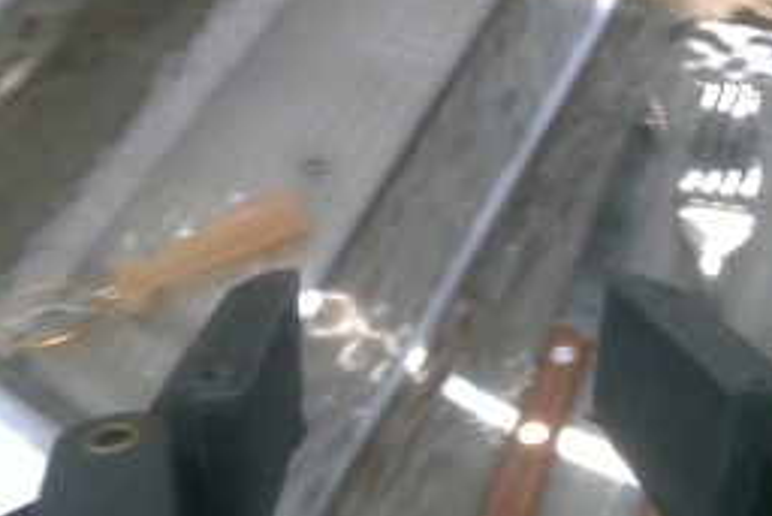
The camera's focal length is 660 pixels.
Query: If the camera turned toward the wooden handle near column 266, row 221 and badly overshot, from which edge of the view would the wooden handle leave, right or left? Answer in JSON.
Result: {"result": "right"}
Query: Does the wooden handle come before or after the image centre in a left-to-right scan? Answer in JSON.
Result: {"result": "before"}
